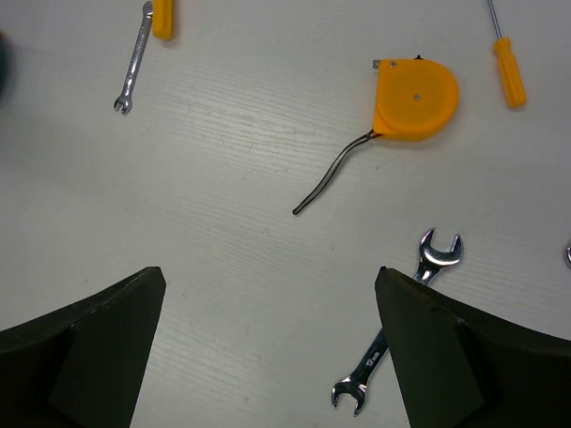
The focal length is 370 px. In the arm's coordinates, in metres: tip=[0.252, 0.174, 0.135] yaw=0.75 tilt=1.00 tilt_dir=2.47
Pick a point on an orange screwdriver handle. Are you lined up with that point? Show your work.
Orange screwdriver handle: at (507, 61)
Going straight down, the gripper lands at: (311, 273)
Offset right in the image: about 0.142 m
Offset up in the image: about 0.147 m
Image right, in the arm's axes = (cos(yaw), sin(yaw)) = (cos(0.75), sin(0.75)) = (0.732, 0.682)
Image up, in the arm's axes = (-sin(yaw), cos(yaw)) = (-0.682, 0.732)
Move = offset right * image right + offset up * image up = 0.142 * (0.732, 0.682) + 0.147 * (-0.682, 0.732) = (0.004, 0.204) m
New position = tip + move = (0.252, 0.174) + (0.004, 0.204) = (0.256, 0.378) m
Length of the move = sqrt(0.004^2 + 0.204^2) = 0.204 m
Lined up (within 0.02 m)? 0.204 >= 0.02, so no
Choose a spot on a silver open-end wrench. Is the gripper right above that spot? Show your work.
Silver open-end wrench: at (434, 260)
Going straight down, the gripper lands at: (311, 273)
Offset right in the image: about 0.087 m
Offset up in the image: about 0.008 m
Image right, in the arm's axes = (cos(yaw), sin(yaw)) = (cos(0.75), sin(0.75)) = (0.732, 0.682)
Image up, in the arm's axes = (-sin(yaw), cos(yaw)) = (-0.682, 0.732)
Move = offset right * image right + offset up * image up = 0.087 * (0.732, 0.682) + 0.008 * (-0.682, 0.732) = (0.058, 0.065) m
New position = tip + move = (0.252, 0.174) + (0.058, 0.065) = (0.310, 0.239) m
Length of the move = sqrt(0.058^2 + 0.065^2) = 0.087 m
Lined up (within 0.02 m)? 0.087 >= 0.02, so no
